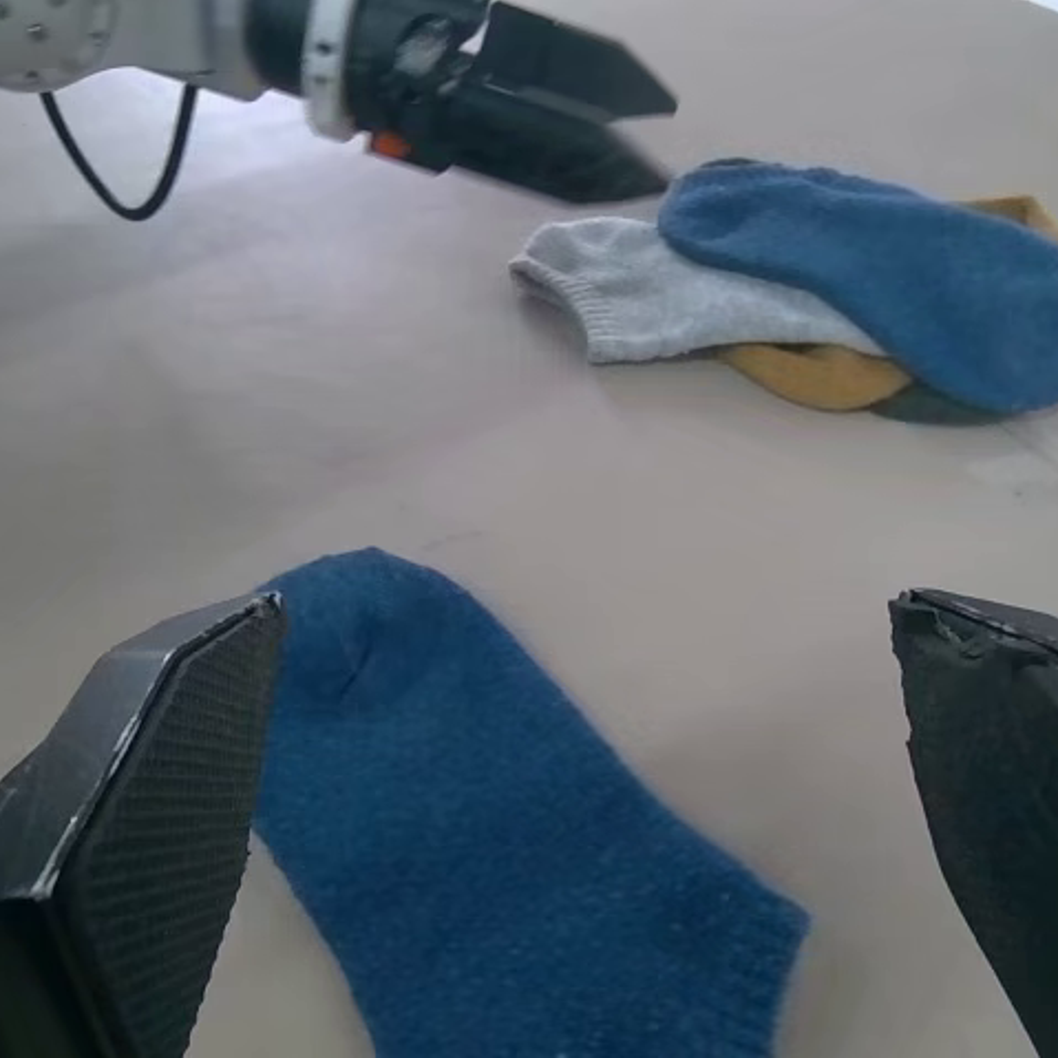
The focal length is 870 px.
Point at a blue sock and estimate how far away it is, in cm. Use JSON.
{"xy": [504, 893], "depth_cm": 18.7}
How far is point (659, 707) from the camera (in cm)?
22.8
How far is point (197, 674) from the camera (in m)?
0.077
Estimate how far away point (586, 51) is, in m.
0.297
